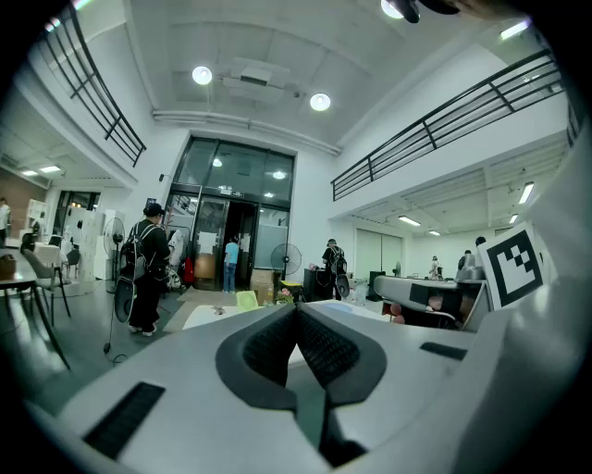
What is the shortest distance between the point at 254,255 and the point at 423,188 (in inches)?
172.53

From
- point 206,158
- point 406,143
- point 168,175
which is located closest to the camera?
point 406,143

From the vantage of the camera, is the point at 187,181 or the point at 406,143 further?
the point at 187,181

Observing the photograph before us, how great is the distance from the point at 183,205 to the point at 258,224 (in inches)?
90.18

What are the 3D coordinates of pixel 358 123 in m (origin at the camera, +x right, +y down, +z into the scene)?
(1.976, -3.468, 3.468)

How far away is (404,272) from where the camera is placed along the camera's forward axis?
590.6 centimetres

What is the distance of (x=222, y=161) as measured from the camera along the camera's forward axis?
3.924 metres

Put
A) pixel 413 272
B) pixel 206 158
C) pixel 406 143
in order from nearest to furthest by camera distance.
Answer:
pixel 406 143 → pixel 206 158 → pixel 413 272

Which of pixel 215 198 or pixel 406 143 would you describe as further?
pixel 215 198

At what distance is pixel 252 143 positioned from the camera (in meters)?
4.138

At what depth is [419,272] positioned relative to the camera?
219.33 inches

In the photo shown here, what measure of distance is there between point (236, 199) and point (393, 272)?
21.826 ft

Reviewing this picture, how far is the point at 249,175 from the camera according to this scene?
4188 millimetres

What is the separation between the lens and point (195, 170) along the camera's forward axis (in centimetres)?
360.3

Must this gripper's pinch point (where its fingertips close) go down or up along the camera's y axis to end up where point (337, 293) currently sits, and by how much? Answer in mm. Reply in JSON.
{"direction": "down", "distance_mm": 1306}

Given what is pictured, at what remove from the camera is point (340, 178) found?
14.523 ft

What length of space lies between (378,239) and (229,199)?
5911mm

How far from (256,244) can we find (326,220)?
2386mm

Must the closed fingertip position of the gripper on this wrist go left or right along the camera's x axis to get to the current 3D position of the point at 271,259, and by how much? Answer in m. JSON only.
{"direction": "left", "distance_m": 0.618}

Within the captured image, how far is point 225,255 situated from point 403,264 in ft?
26.242

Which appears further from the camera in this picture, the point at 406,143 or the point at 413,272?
the point at 413,272

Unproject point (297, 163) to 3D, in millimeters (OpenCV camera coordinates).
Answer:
(87, -2430, 4455)

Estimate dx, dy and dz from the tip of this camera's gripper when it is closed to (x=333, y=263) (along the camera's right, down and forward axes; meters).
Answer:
(0.801, 0.542, 2.743)

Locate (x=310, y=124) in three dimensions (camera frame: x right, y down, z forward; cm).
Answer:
(54.1, -385.5, 414.1)

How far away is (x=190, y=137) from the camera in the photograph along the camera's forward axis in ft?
11.285

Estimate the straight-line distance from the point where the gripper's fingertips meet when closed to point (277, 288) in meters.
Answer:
3.911

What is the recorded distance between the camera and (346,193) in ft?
13.411
